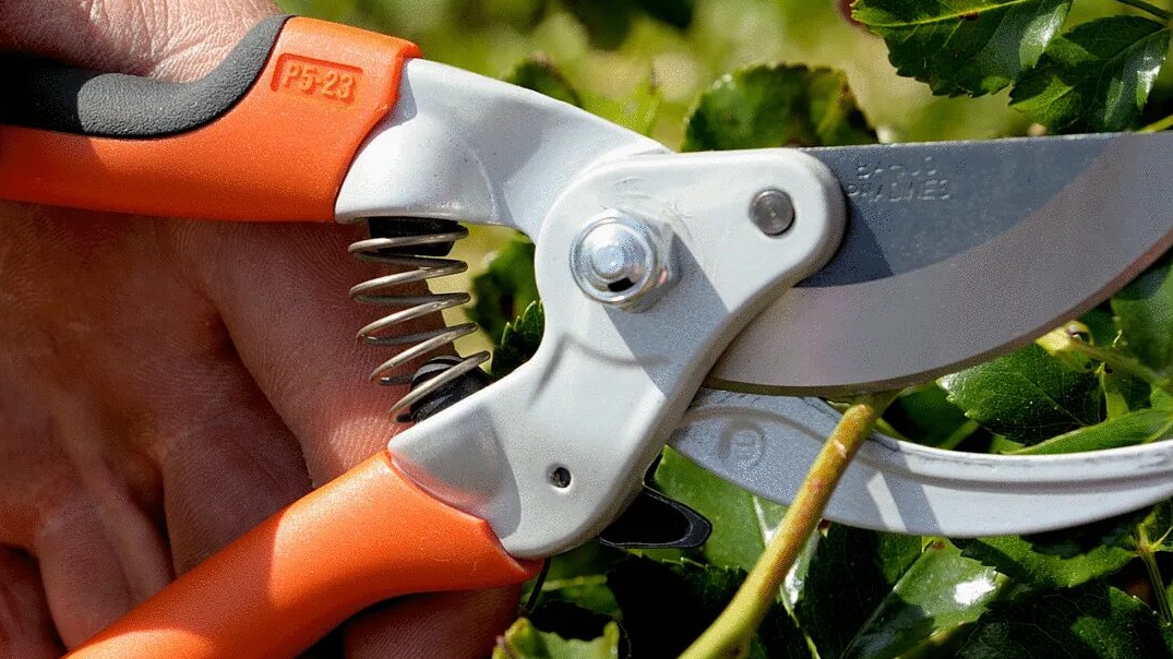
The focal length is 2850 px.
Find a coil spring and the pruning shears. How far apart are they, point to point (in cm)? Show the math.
Coil spring: at (415, 309), depth: about 37.1 cm
Pruning shears: at (598, 380), depth: about 34.9 cm
Difference in the image plane: about 2.4 cm
Depth difference = 37.1 - 34.9 = 2.2 cm
Straight-line distance = sqrt(difference in the image plane^2 + depth difference^2) = sqrt(2.4^2 + 2.2^2) = 3.3 cm
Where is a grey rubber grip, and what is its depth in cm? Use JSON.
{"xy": [14, 98], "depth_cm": 38.3}
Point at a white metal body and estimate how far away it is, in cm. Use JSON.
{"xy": [679, 335], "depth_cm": 34.4}
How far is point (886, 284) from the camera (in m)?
0.329
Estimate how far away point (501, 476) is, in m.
0.354
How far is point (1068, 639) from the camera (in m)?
0.310
